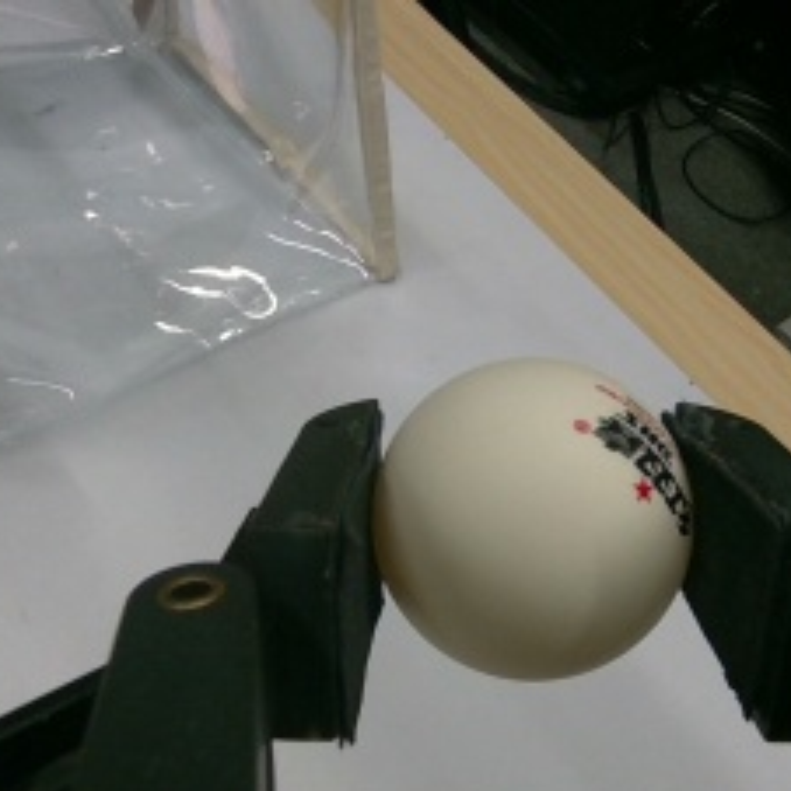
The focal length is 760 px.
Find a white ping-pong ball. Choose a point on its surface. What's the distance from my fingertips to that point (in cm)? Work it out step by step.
Where the fingertips would meet: at (524, 463), depth ≈ 11.2 cm
White ping-pong ball: at (530, 495), depth ≈ 8.0 cm
Forward = object depth - fingertip depth = 8.0 - 11.2 = -3.2 cm
Right of the fingertips ≈ -0.2 cm
Down from the fingertips ≈ 0.1 cm
Distance = √(forward² + right² + down²) = √((-3.2)² + (-0.2)² + 0.1²) = 3.2 cm
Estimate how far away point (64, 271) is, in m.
0.32
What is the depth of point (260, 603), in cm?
7.3
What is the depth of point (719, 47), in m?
1.71
